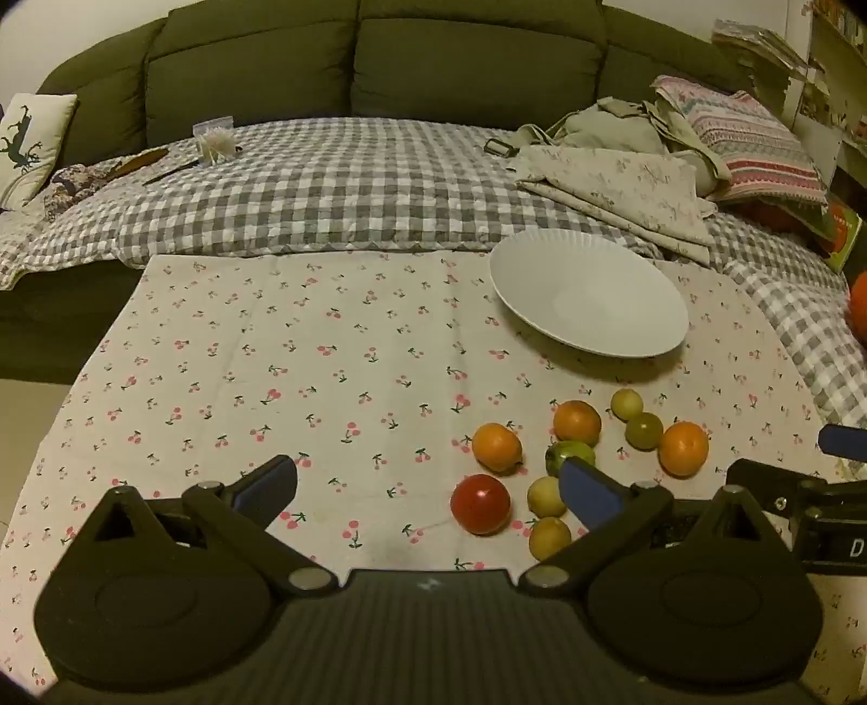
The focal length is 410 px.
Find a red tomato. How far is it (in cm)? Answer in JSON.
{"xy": [480, 503], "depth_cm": 22.5}
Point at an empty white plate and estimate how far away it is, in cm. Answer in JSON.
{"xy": [588, 293], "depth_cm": 41.8}
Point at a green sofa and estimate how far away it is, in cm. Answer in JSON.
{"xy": [380, 60], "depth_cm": 72.9}
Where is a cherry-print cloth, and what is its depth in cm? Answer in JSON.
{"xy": [271, 347], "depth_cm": 34.8}
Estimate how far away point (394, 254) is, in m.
0.453
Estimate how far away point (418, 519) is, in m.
0.243
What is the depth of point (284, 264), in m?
0.439
